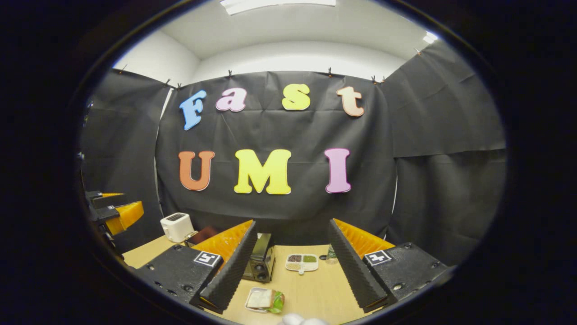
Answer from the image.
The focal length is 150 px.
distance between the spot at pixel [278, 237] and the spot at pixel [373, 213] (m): 0.60
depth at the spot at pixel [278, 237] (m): 0.74
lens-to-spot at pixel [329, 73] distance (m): 0.89
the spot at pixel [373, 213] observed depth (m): 0.74
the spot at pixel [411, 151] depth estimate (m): 0.62
